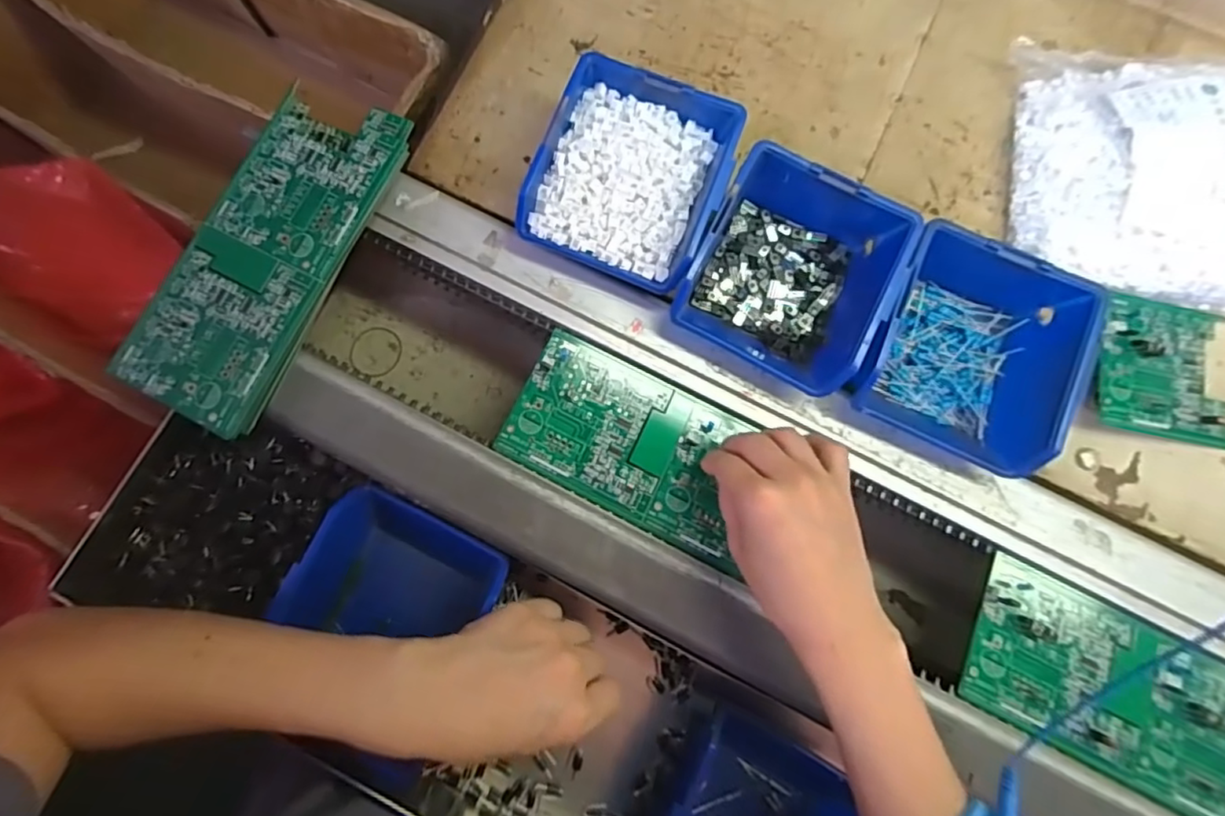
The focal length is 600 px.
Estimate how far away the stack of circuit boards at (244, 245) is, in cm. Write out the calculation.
Edges: (378, 110), (195, 424)
Physical size ≈ 24.2 cm
Size in pixels = sqrt((378 - 195)^2 + (424 - 110)^2) = 363 px
Distance from the camera = focal length * physical size / size in pixels = 600 * 24.2 / 363 = 40.0 cm
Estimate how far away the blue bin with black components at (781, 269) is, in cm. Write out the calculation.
Edges: (844, 177), (752, 362)
Physical size ≈ 14.0 cm
Size in pixels = sqrt((844 - 752)^2 + (362 - 177)^2) = 207 px
Distance from the camera = focal length * physical size / size in pixels = 600 * 14.0 / 207 = 40.6 cm
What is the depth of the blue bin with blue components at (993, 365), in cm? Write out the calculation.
Edges: (888, 296), (1090, 382)
Physical size ≈ 14.5 cm
Size in pixels = sqrt((1090 - 888)^2 + (382 - 296)^2) = 220 px
Distance from the camera = focal length * physical size / size in pixels = 600 * 14.5 / 220 = 39.5 cm
